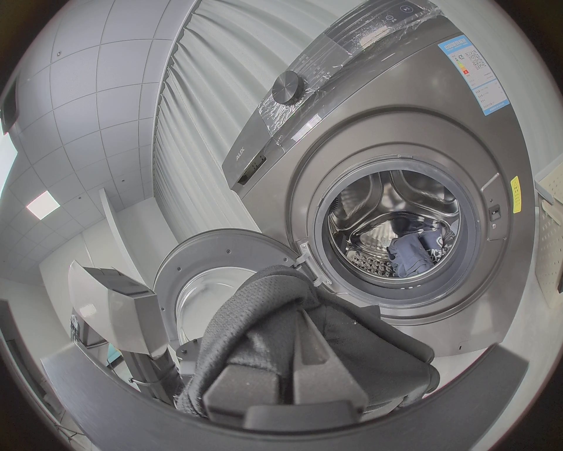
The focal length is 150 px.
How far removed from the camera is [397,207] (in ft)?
1.397

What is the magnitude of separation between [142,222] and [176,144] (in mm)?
2565

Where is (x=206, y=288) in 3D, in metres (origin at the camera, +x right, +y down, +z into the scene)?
(-0.170, 0.143, 0.308)

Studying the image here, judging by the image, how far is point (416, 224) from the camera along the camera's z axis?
1.462 ft

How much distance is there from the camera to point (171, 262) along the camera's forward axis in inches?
11.78

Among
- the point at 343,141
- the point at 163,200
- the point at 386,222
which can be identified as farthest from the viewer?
the point at 163,200

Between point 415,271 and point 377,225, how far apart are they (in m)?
0.239

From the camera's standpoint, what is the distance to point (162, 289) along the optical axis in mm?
294

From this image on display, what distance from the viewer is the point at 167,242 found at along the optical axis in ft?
9.891

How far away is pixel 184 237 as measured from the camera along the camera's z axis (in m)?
2.660

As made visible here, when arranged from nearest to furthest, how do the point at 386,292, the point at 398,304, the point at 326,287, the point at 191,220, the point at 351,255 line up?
the point at 398,304
the point at 386,292
the point at 326,287
the point at 351,255
the point at 191,220

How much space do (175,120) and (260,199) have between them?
74.27 inches

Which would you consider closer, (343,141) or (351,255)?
(343,141)

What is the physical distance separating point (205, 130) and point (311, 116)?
51.23 inches

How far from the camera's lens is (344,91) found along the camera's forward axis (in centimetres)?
16.4

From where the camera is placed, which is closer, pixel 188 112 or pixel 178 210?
pixel 188 112

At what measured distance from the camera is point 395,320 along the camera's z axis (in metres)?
0.289

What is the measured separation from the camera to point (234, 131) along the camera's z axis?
94.2cm

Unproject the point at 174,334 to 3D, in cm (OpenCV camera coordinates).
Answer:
(-28.4, 29.1, 29.4)

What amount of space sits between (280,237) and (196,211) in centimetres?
181.6

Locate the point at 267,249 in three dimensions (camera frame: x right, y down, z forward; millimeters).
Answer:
(-33, 53, 333)

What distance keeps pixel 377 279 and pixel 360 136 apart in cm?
34.9

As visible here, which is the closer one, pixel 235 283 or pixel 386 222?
pixel 235 283
